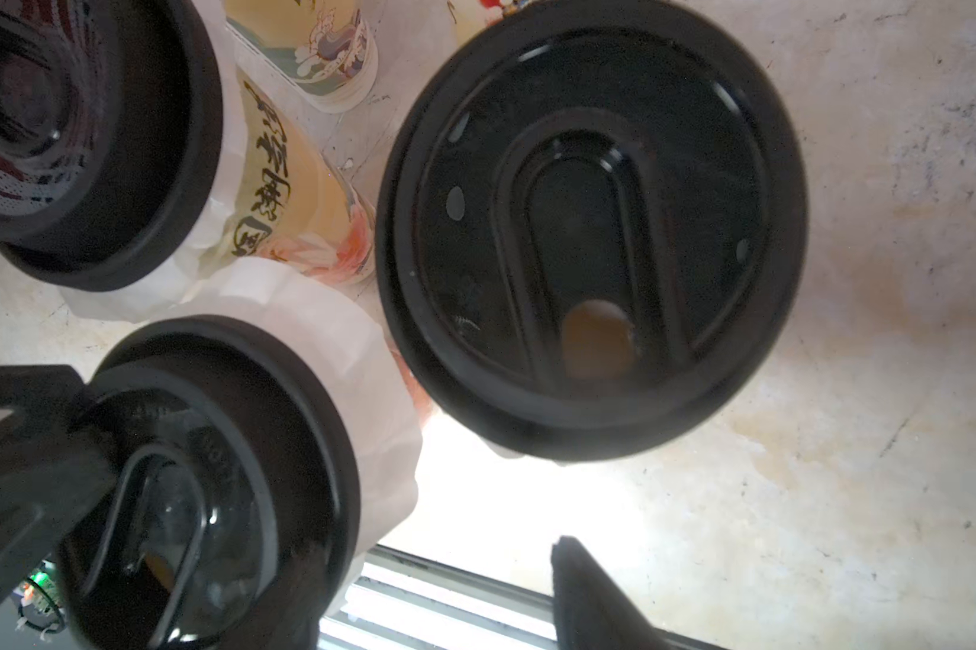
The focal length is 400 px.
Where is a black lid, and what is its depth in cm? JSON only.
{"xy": [214, 412], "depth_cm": 8.6}
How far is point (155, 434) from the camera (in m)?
0.095
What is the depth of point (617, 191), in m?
0.074
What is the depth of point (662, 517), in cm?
24.7
